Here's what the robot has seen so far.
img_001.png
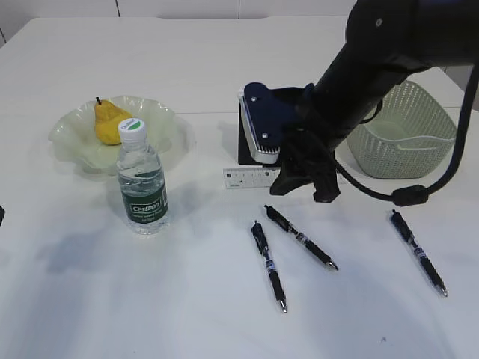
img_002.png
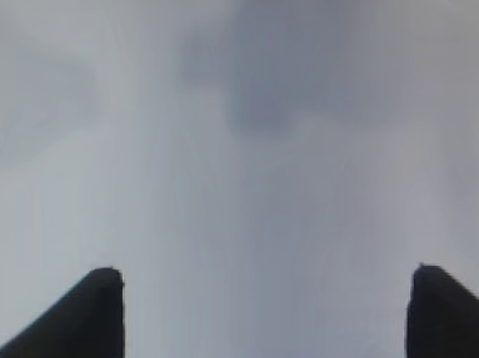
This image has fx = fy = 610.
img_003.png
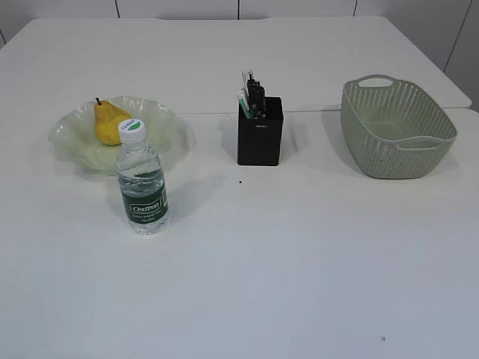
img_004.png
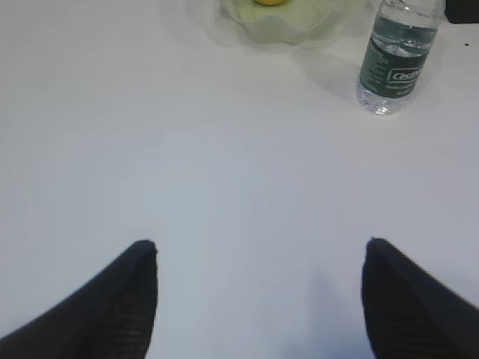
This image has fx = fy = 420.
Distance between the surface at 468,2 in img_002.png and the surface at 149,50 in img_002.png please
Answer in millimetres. That's roughly 148 mm.
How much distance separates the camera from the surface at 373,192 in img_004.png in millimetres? Roughly 399 mm.
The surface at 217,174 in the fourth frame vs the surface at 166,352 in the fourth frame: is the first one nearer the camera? No
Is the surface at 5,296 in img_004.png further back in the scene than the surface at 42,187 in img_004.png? No
